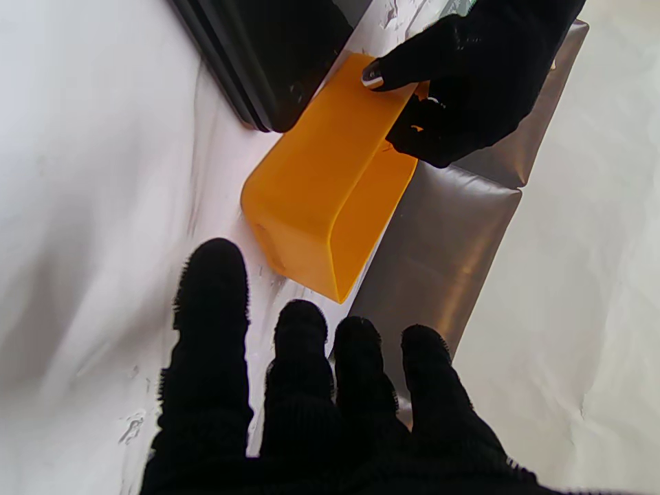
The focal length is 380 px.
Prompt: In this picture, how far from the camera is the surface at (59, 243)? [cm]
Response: 14.0 cm.

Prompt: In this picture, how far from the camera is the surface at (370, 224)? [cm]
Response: 32.3 cm.

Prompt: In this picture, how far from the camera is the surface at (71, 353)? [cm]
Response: 16.3 cm.

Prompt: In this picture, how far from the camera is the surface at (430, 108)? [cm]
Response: 26.7 cm.

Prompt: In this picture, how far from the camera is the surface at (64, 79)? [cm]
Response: 12.2 cm.

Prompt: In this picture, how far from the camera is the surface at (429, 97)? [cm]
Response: 27.0 cm.

